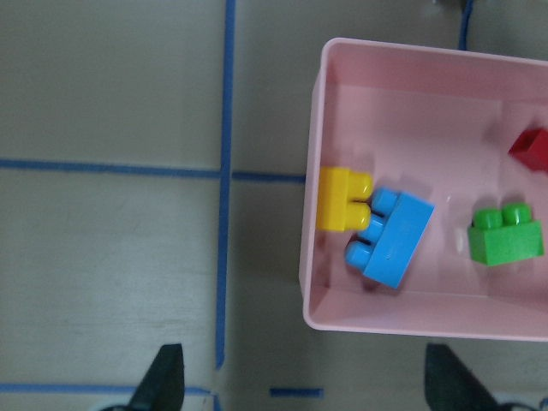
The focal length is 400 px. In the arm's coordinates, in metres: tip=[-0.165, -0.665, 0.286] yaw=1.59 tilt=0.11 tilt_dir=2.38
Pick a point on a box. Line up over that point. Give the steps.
Box: pixel (428, 321)
Going straight down, the gripper lands at: (270, 251)
Error right in the picture ≈ 0.135 m
Error up in the picture ≈ -0.056 m
Picture right, in the arm's axes = (cos(yaw), sin(yaw)) = (cos(1.59), sin(1.59)) = (-0.019, 1.000)
Picture up, in the arm's axes = (-sin(yaw), cos(yaw)) = (-1.000, -0.019)
Move = error right × picture right + error up × picture up = 0.135 × (-0.019, 1.000) + (-0.056) × (-1.000, -0.019) = (0.053, 0.136) m
Target = tip + move = (-0.165, -0.665) + (0.053, 0.136) = (-0.112, -0.529) m
Length of the move = √(0.053² + 0.136²) = 0.146 m
Lined up before moving (within 0.02 m)? 0.146 ≥ 0.02, so no
